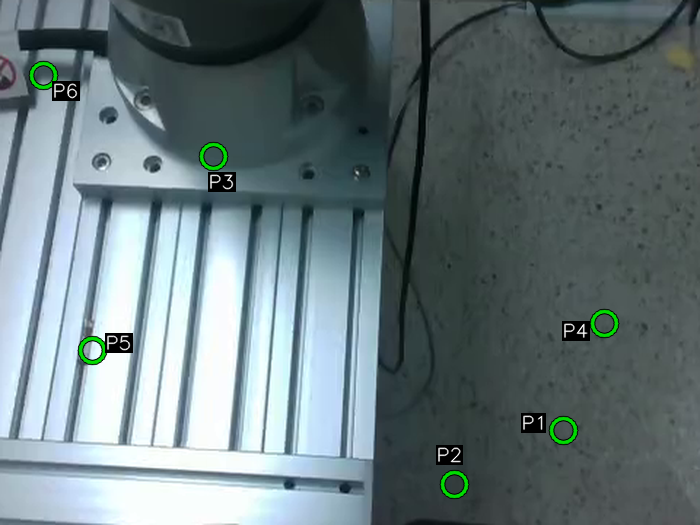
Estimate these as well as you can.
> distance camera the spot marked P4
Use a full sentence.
The depth at the spot marked P4 is 128.4 cm.
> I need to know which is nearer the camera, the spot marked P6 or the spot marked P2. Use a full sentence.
In the comparison between the spot marked P6 and the spot marked P2, the closer to the camera is the spot marked P6.
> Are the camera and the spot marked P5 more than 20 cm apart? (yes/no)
Yes.
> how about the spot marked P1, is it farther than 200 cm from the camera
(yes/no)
No.
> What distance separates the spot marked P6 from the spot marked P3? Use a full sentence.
Measured point to point, the spot marked P6 and the spot marked P3 are 13.6 cm apart.
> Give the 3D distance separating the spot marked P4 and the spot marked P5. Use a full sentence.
The estimated distance from the spot marked P5 to the spot marked P4 is 93.7 cm.
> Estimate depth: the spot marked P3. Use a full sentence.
Seen from the camera, the spot marked P3 lies at a depth of 49.6 cm.
